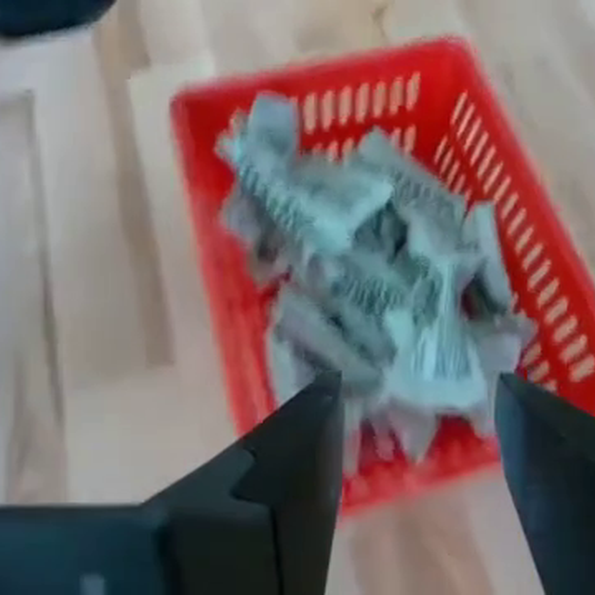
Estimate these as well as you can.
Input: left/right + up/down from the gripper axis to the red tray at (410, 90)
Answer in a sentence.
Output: Move the gripper 0.4 cm right and 6.3 cm up.
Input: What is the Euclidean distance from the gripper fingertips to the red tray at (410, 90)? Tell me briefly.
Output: Looks like 14.9 cm.
